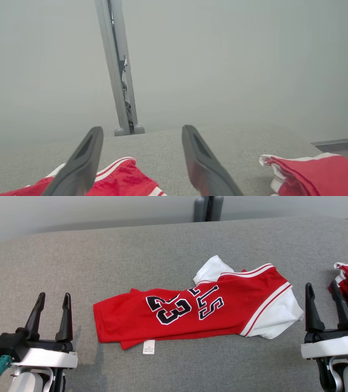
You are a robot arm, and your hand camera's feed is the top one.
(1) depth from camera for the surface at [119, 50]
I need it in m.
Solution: 0.64 metres.
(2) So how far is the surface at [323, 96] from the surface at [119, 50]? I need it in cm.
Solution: 75 centimetres.
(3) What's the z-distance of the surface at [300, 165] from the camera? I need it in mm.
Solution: 241 millimetres.
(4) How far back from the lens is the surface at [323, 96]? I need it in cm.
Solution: 80 centimetres.
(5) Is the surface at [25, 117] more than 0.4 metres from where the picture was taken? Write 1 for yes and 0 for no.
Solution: 1
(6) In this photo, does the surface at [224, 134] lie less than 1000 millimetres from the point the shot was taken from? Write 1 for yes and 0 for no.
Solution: 1
